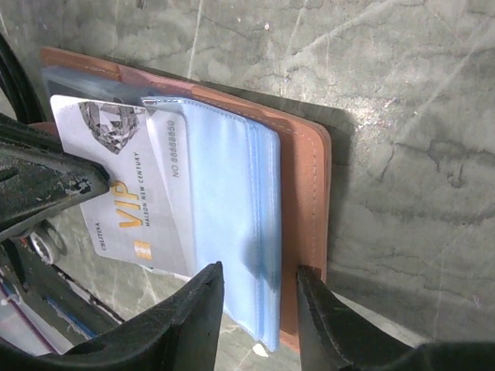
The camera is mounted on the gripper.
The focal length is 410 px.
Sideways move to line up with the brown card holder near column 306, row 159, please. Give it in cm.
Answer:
right: 1.5 centimetres
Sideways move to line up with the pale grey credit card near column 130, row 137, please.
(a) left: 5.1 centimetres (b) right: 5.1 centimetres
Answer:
a
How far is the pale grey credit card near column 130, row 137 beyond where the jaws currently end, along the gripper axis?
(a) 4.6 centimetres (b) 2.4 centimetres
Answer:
a
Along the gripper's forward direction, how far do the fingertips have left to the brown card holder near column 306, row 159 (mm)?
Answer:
12 millimetres
